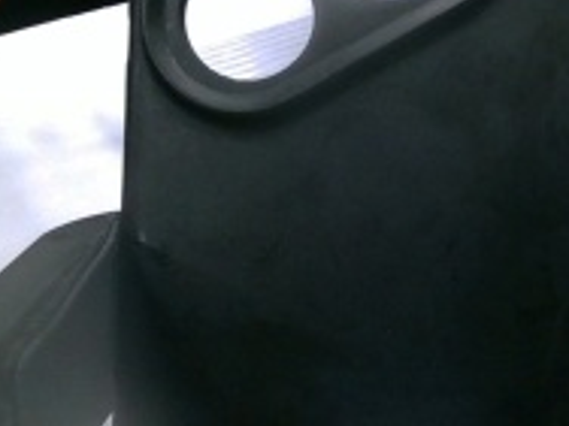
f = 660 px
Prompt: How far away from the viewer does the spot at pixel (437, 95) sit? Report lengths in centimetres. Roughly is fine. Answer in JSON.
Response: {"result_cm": 8}

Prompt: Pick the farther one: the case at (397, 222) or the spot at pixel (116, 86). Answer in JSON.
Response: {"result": "spot at pixel (116, 86)"}

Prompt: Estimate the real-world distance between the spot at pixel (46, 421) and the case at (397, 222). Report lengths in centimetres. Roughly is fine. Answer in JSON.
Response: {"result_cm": 5}

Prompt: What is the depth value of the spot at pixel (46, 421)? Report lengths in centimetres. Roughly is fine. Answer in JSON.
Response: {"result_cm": 7}

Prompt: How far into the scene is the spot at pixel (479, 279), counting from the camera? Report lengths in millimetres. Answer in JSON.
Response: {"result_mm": 79}

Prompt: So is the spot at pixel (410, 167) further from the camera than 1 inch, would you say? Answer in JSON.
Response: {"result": true}

